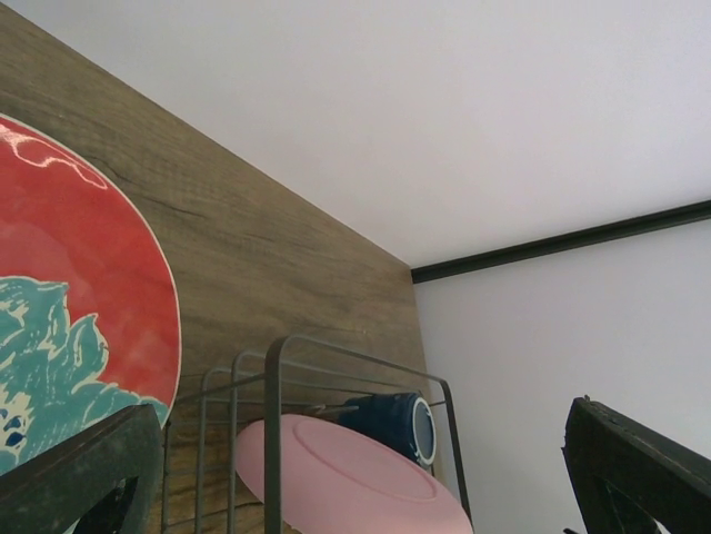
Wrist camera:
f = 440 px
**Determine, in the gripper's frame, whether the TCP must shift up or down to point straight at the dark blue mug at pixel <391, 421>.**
Move the gripper down.

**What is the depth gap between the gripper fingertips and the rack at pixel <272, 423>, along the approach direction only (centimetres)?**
I'd say 10.5 centimetres.

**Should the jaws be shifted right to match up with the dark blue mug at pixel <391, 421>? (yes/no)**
yes

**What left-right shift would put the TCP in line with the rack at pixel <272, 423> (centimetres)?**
4.7 centimetres to the left, roughly.

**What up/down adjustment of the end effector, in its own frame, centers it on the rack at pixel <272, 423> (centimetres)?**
Move the gripper 10.0 centimetres down.

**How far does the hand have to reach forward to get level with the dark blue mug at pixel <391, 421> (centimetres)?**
28.7 centimetres forward.

